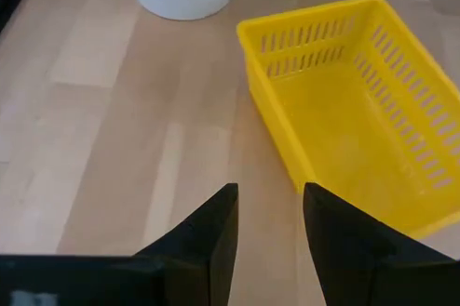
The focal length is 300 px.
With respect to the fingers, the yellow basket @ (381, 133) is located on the right.
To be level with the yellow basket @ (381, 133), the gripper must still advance 5 inches.
